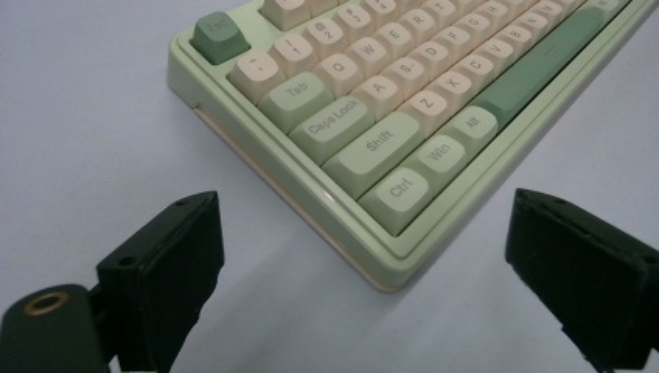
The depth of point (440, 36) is 16.4 cm.
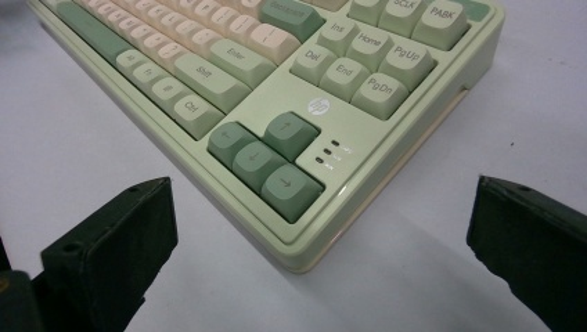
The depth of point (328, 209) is 11.2 cm.
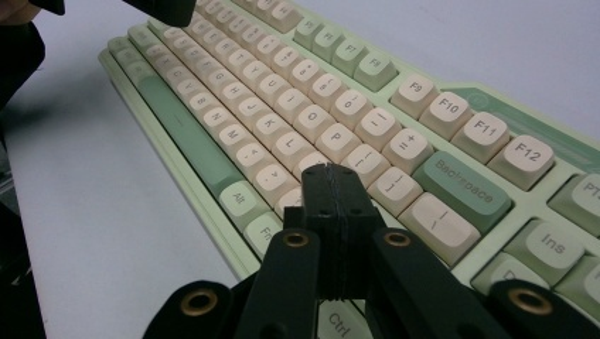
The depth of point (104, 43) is 30.5 cm.
